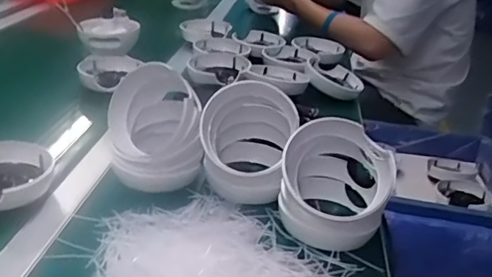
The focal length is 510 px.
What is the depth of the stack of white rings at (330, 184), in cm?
58.8
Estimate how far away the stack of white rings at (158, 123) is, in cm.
64.5
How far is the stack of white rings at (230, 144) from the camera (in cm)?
65.4
